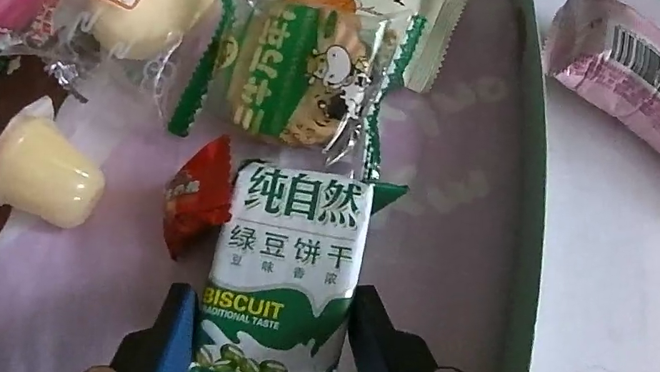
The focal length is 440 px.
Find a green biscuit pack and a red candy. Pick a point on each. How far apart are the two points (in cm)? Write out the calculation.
Green biscuit pack: at (286, 270), depth: about 11.6 cm
Red candy: at (196, 194), depth: about 12.6 cm
Gap in the image plane: about 3.2 cm
Depth gap = 12.6 - 11.6 = 1.0 cm
Straight-line distance = sqrt(gap in the image plane^2 + depth gap^2) = sqrt(3.2^2 + 1.0^2) = 3.4 cm
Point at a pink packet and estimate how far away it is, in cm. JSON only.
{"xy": [639, 84], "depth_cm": 11.3}
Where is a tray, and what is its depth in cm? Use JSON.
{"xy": [532, 134], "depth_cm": 13.1}
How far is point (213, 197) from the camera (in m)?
0.123
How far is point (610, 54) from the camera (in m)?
0.116
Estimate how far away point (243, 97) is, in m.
0.141
